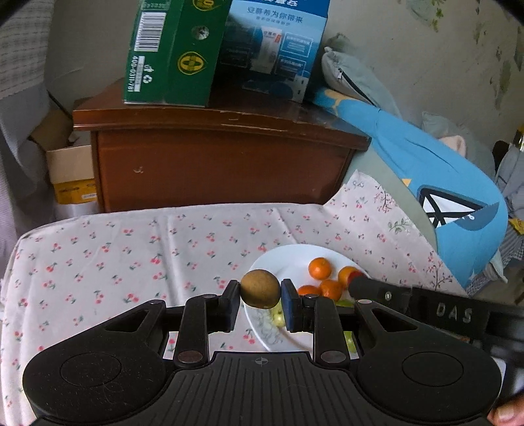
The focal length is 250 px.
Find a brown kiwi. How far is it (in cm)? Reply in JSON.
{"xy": [259, 284], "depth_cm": 14.2}
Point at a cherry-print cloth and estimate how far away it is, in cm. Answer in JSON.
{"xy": [73, 274], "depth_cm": 23.3}
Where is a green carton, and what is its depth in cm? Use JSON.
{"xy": [177, 36], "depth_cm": 20.8}
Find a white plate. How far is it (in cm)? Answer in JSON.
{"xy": [290, 261], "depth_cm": 34.0}
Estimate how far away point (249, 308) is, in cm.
25.7
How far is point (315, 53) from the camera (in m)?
0.442
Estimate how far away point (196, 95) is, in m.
0.268
